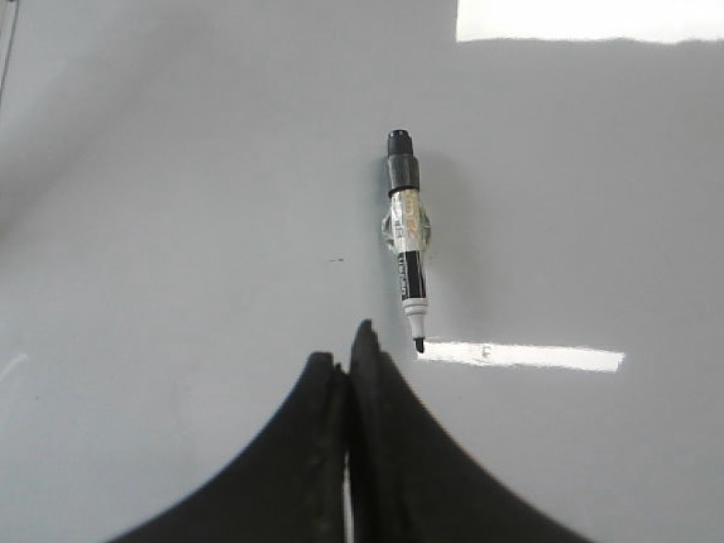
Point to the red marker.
not in this picture
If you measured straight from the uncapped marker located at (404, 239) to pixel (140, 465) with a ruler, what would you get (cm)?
20.3
